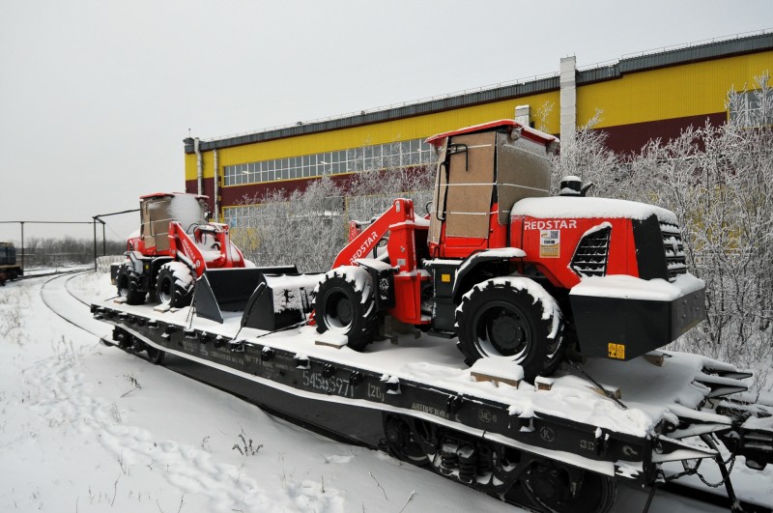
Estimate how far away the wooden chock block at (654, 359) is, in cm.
452.3
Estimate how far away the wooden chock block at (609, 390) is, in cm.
353.9
